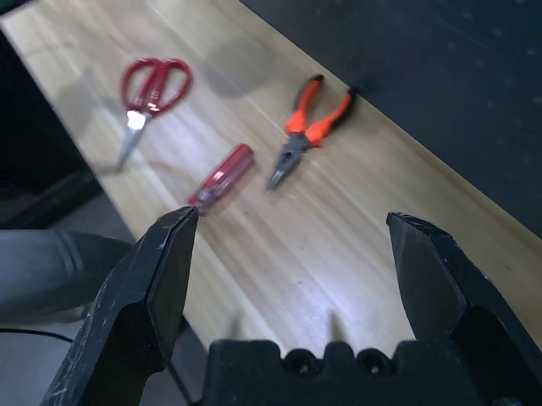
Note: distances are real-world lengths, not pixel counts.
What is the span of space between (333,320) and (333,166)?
0.15 metres

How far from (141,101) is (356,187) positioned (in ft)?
0.91

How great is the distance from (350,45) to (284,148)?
0.409 ft

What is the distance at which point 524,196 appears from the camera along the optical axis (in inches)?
10.98

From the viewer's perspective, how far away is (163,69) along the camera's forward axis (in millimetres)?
427

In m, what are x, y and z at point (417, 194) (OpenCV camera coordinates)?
(0.147, -0.010, 0.323)

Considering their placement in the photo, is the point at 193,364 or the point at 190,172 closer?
the point at 190,172

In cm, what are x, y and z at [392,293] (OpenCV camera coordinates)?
(10.9, 7.5, 28.7)

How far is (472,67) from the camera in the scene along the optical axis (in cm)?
24.7

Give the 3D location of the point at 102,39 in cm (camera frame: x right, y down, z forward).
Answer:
(-23.3, -24.0, 47.8)

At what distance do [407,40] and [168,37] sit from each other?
32.9 cm

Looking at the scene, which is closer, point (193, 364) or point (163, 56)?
point (163, 56)

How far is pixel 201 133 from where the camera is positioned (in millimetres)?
386

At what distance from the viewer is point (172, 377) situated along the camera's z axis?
82.7 cm

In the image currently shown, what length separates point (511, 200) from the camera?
0.29m

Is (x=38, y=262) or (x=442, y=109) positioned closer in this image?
(x=442, y=109)

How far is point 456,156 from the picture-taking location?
12.37 inches

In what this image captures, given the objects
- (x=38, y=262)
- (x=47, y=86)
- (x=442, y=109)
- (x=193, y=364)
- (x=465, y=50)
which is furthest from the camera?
(x=193, y=364)

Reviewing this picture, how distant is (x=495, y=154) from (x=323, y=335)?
0.21m

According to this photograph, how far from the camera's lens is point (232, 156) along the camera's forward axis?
0.35m

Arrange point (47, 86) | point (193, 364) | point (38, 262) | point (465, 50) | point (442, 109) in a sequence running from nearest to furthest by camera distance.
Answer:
point (465, 50) → point (442, 109) → point (38, 262) → point (47, 86) → point (193, 364)

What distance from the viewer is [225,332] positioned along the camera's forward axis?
288mm

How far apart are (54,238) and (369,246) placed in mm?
349
